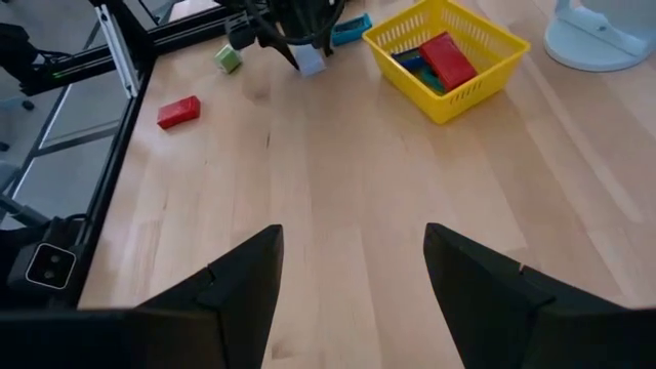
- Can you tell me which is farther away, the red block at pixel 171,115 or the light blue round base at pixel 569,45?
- From the camera's viewpoint, the farther of the red block at pixel 171,115 and the light blue round base at pixel 569,45 is the red block.
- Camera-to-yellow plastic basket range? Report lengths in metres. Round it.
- The yellow plastic basket lies at roughly 0.37 meters from the camera.
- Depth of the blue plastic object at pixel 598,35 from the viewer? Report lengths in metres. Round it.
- The blue plastic object at pixel 598,35 is at a depth of 0.37 meters.
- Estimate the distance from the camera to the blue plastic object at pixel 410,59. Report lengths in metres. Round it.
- Seen from the camera, the blue plastic object at pixel 410,59 lies at a depth of 0.40 meters.
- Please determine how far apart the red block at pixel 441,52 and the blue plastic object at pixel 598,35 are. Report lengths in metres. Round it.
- A string stretched from the red block at pixel 441,52 to the blue plastic object at pixel 598,35 would measure 0.17 meters.
